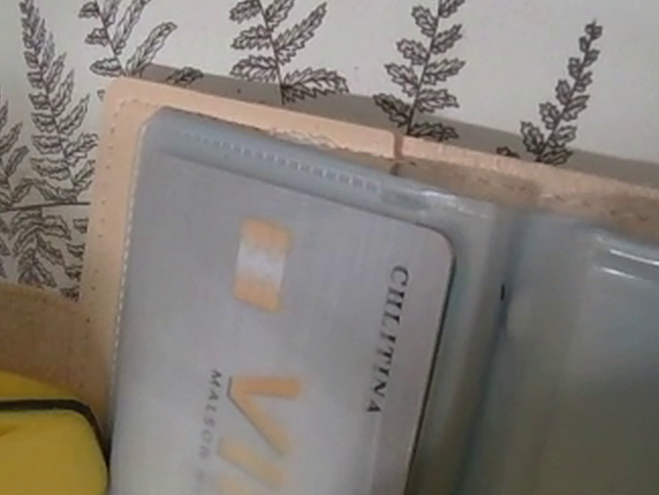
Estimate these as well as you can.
> camera to the silver card seen at (258, 388) distance pls
10 cm
> In this picture, how far from the camera is the spot at (589, 94)?
8 cm
> What's the camera depth reading for the spot at (493, 49)?
9 cm
> How far is the spot at (51, 354) from me, looking through this camera?
14 cm
> Camera distance of the spot at (607, 226)?
8 cm
